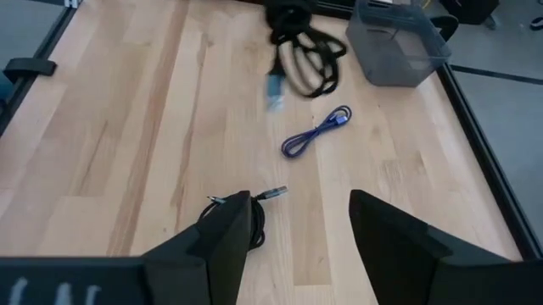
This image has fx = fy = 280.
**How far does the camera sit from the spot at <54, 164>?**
33.2 centimetres.

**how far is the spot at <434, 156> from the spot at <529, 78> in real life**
255.0 centimetres.

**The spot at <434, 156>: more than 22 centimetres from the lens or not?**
Yes.

